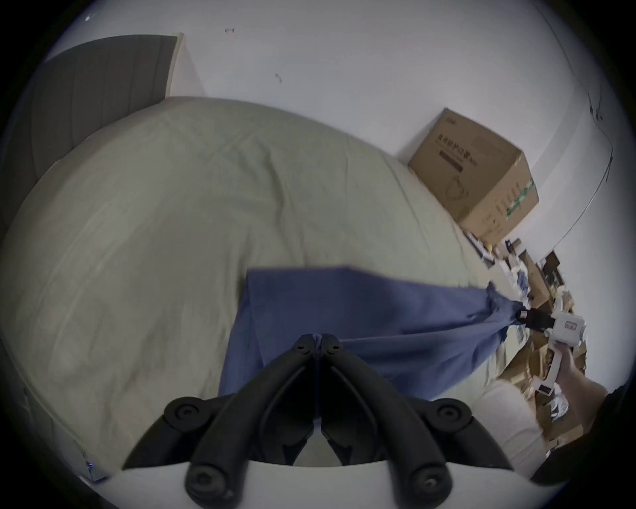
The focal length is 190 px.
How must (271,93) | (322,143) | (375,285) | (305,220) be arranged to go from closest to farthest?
(375,285)
(305,220)
(322,143)
(271,93)

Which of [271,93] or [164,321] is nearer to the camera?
[164,321]

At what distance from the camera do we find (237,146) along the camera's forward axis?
33.8 centimetres

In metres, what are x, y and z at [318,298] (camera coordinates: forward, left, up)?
(0.194, 0.000, -0.045)

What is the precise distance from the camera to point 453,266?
398 millimetres

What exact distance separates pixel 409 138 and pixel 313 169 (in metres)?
0.962

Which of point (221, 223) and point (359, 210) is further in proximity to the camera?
point (359, 210)

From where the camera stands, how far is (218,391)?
107mm

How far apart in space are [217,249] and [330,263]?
13.5 centimetres

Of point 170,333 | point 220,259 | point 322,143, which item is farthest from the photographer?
point 322,143

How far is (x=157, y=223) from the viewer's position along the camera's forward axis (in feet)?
0.553

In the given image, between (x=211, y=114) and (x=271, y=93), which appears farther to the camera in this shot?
(x=271, y=93)

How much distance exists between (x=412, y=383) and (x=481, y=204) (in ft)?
2.749

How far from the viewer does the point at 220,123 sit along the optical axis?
40.4cm

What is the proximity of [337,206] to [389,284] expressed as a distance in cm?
16.2

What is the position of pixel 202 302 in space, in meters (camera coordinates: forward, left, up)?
(0.147, 0.104, -0.043)

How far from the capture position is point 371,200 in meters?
0.406

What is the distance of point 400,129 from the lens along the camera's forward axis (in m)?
0.898

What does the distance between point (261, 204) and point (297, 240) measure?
0.255 ft

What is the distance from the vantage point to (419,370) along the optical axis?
0.175 meters

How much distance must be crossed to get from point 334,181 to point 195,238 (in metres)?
0.304

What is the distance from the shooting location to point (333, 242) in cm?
26.2

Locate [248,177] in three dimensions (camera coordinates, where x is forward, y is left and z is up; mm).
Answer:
(283, 116, 129)
